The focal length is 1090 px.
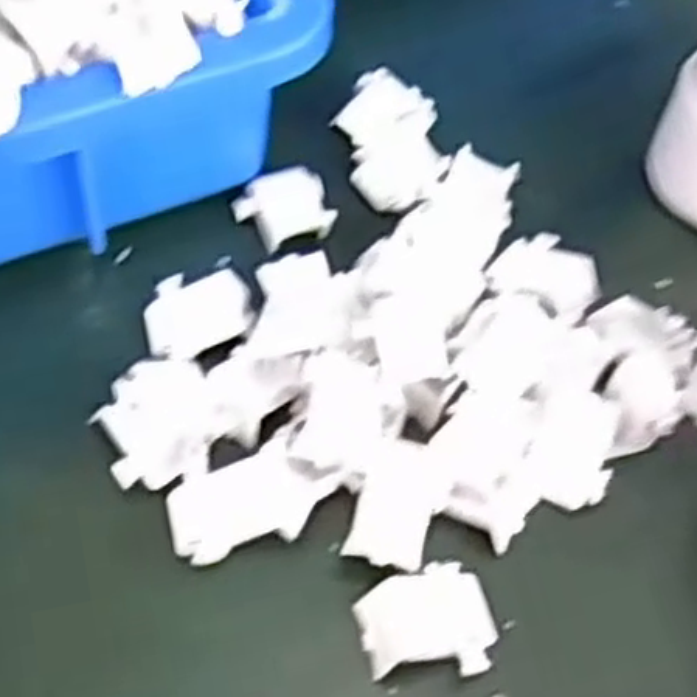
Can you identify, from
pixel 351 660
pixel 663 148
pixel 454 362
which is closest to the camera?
pixel 351 660

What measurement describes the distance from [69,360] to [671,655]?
20.9 cm

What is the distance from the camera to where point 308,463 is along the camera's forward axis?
32.1cm

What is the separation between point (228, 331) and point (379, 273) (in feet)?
0.170

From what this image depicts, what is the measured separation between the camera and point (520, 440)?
12.70 inches

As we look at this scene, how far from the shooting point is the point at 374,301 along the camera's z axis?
13.68 inches

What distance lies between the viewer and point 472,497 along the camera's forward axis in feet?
1.044

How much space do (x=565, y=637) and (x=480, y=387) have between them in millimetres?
88

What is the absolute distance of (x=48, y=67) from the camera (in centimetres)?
29.8

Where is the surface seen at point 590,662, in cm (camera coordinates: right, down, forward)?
(7.6, 9.8, 35.4)

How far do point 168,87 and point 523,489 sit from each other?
0.506 feet

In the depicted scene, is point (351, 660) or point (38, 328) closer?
point (351, 660)

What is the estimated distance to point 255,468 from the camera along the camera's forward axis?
319mm

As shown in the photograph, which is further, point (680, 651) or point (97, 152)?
point (680, 651)

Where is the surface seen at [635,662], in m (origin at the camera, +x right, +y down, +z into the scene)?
(0.089, 0.097, 0.350)

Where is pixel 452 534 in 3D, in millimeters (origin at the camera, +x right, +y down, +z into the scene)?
(30, 54, 321)

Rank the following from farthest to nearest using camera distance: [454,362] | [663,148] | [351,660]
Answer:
[663,148]
[454,362]
[351,660]

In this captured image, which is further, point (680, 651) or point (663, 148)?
point (663, 148)

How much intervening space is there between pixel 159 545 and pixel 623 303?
0.543 ft

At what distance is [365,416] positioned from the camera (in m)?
0.324

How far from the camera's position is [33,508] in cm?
31.6

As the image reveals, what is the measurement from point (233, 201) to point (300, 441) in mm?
103

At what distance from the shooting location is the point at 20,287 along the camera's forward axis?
1.195ft
